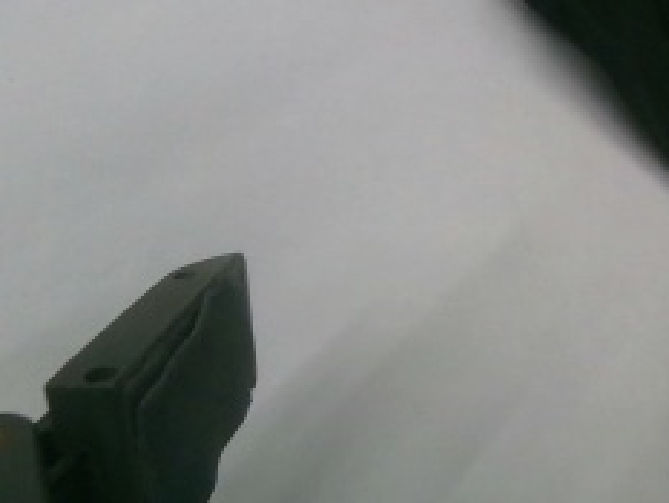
distance camera the point at <584, 285>
1. 7.1 centimeters
2. 14.5 centimeters
2

How far away does the point at <552, 182> sit from the point where this was shot?
1. 16.1 centimeters
2. 8.9 centimeters
1

What's the distance from my viewpoint to the point at <271, 12>?
1. 13.1 centimeters
2. 18.6 centimeters
3. 9.2 centimeters
2

Which is at a greater distance from the camera, the point at <409, 219> or the point at <598, 27>?
1. the point at <598, 27>
2. the point at <409, 219>
1

Identify whichever of the point at <506, 386> and the point at <621, 110> lies farther from the camera.
1. the point at <506, 386>
2. the point at <621, 110>
2

Judging from the image, how far is the point at <621, 110> from the point at <506, 386>?
1. 9.8 centimeters
2. 17.8 centimeters
3. 58.1 centimeters
4. 32.1 centimeters
1

Tell me the distance between the point at <271, 12> and the point at <584, 285>.
1. 16.7 centimeters
2. 11.8 centimeters
3. 8.4 centimeters
2

